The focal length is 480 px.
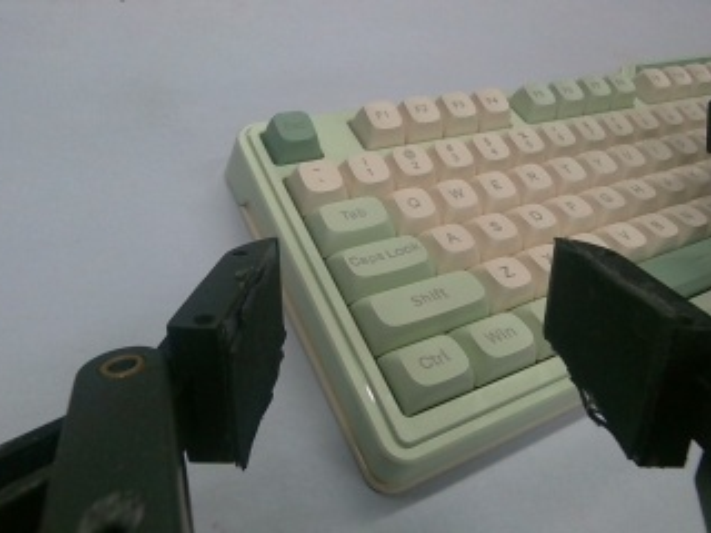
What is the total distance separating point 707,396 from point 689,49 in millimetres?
460

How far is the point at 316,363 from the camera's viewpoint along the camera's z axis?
0.152m

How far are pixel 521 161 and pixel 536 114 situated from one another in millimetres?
39

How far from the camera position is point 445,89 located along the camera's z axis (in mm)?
297

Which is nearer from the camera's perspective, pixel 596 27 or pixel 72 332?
pixel 72 332

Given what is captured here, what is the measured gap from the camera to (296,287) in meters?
0.157

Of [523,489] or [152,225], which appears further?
[152,225]

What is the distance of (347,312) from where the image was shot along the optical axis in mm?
143

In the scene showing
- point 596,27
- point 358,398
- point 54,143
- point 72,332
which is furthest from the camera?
point 596,27

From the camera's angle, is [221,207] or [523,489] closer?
[523,489]

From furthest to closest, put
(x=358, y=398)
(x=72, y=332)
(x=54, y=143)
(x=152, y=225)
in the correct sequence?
(x=54, y=143) > (x=152, y=225) > (x=72, y=332) > (x=358, y=398)

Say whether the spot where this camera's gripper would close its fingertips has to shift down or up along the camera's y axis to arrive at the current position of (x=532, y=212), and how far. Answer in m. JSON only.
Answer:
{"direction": "up", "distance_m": 0.022}

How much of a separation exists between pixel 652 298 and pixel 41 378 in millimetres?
158

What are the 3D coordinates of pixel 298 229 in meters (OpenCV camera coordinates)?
(-0.019, -0.012, 0.160)

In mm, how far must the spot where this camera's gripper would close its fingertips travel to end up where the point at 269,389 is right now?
42

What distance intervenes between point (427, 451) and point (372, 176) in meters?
0.094

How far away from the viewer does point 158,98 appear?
0.818 feet

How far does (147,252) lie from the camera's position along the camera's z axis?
18.1 cm

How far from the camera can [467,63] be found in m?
0.327

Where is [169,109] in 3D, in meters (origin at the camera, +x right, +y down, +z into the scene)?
(-0.093, -0.079, 0.245)

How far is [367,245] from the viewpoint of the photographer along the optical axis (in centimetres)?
15.3

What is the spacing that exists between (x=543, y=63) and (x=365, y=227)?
10.52 inches

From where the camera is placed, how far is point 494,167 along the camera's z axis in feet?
0.634

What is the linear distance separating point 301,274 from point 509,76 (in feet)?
0.815

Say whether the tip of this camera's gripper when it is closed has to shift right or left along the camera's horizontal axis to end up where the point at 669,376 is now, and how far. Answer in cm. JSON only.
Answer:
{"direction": "right", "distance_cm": 3.3}

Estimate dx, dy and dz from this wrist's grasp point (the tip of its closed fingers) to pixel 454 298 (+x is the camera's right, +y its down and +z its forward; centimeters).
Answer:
(1.7, 0.8, 3.3)

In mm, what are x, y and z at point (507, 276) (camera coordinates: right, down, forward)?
(49, 3, 153)
